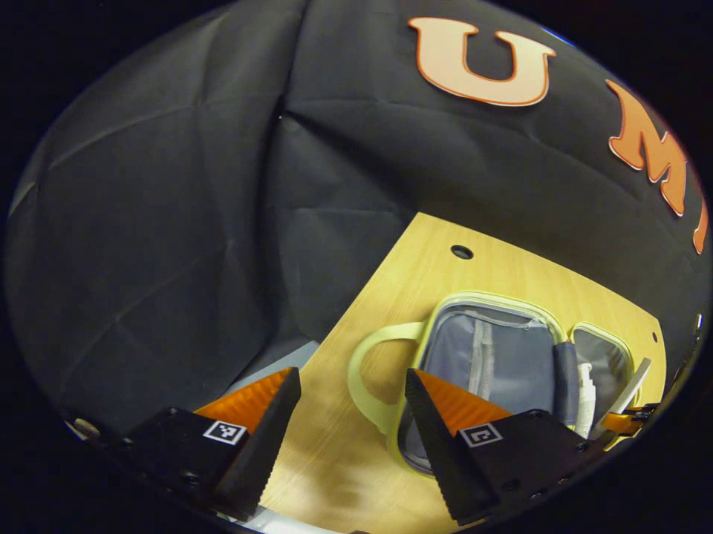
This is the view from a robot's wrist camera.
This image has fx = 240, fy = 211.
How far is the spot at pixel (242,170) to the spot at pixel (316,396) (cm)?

52.5 cm

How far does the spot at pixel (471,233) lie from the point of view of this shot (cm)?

57.6 cm

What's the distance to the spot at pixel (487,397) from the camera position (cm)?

20.9 cm

